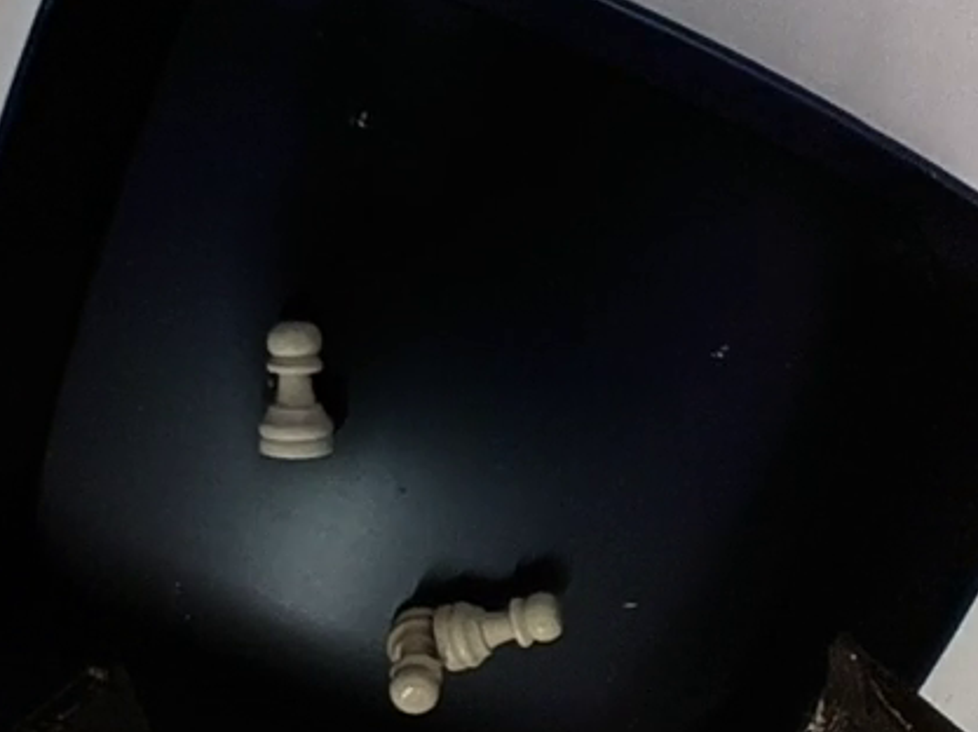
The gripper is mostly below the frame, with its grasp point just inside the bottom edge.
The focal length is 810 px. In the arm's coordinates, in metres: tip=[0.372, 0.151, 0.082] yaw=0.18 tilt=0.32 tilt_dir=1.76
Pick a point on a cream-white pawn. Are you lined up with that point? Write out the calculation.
Cream-white pawn: at (294, 428)
Spot straight below the gripper: (472, 492)
Error right in the image ~ -0.036 m
Error up in the image ~ 0.019 m
Image right, in the arm's axes = (cos(yaw), sin(yaw)) = (cos(0.18), sin(0.18)) = (0.984, 0.179)
Image up, in the arm's axes = (-sin(yaw), cos(yaw)) = (-0.179, 0.984)
Move = error right * image right + error up * image up = -0.036 * (0.984, 0.179) + 0.019 * (-0.179, 0.984) = (-0.039, 0.012) m
Target = tip + move = (0.372, 0.151) + (-0.039, 0.012) = (0.333, 0.163) m
Distance to move = sqrt((-0.039)**2 + 0.012**2) = 0.041 m
Lined up (within 0.02 m)? 0.041 >= 0.02, so no
